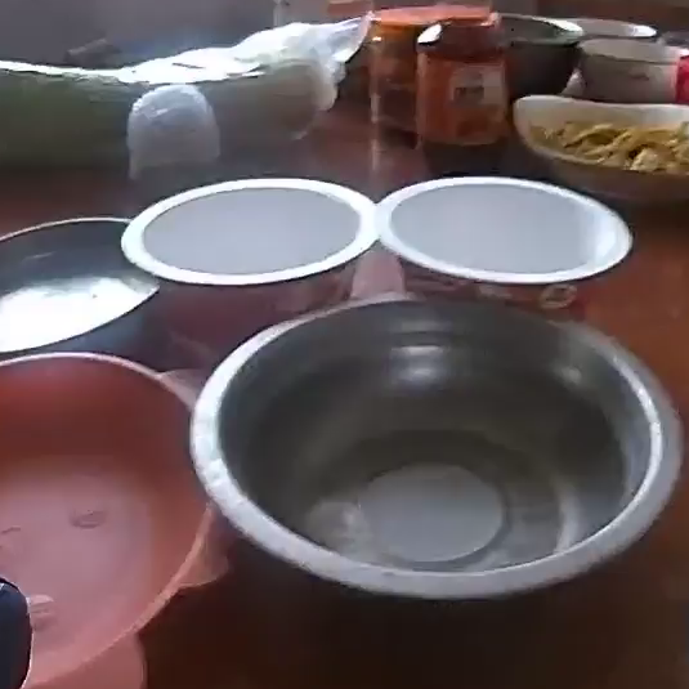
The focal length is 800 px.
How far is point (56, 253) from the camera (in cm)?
42.0
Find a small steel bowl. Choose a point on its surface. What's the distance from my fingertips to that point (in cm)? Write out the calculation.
Where the fingertips would meet: at (374, 569), depth ~ 12.9 cm
Small steel bowl: at (398, 448), depth ~ 28.3 cm
Ahead = object depth - fingertip depth = 28.3 - 12.9 = 15.4 cm
Right of the fingertips ~ 1.0 cm
Down from the fingertips ~ -0.1 cm
Distance = sqrt(ahead**2 + right**2 + down**2) = sqrt(15.4**2 + 1.0**2 + (-0.1)**2) = 15.4 cm
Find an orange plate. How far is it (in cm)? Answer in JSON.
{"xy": [48, 471], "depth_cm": 26.9}
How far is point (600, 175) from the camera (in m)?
0.472
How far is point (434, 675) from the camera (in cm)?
20.7
